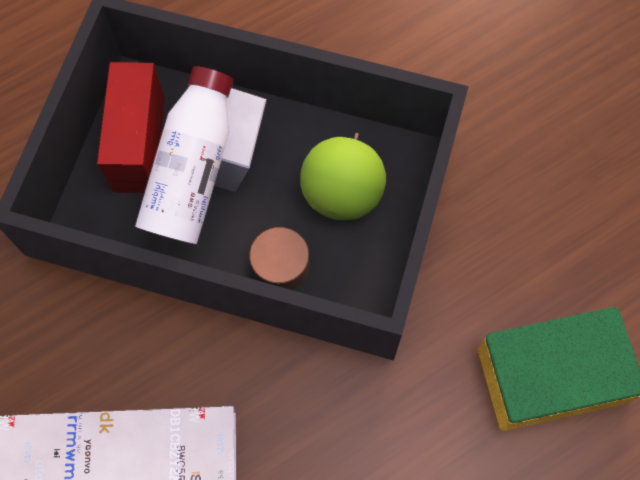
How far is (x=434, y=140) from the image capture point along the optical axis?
73.3cm

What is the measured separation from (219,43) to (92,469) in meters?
0.33

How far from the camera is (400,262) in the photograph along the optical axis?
69.6 centimetres

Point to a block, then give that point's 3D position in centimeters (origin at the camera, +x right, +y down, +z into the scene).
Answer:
(131, 126), at (-14.3, -8.6, 67.9)

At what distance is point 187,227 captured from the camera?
0.62m

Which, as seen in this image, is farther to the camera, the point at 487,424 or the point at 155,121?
the point at 155,121

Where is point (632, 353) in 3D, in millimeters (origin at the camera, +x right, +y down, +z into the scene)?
(221, 80, 631)

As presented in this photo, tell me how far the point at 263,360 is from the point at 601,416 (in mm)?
253

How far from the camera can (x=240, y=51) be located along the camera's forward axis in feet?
2.29

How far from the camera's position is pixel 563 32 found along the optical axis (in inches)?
30.45

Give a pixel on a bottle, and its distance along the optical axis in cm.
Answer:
(188, 158), 61.1 cm

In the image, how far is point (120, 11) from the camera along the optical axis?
2.283 ft

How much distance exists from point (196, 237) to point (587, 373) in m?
0.29

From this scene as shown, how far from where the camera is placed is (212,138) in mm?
616

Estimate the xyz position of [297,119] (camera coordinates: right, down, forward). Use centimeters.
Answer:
(-1.9, -10.0, 74.1)

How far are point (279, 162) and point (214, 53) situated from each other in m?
0.10

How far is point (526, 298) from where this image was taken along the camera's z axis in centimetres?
68.8

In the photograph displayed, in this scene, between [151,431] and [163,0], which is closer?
[151,431]

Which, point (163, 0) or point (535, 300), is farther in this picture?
point (163, 0)
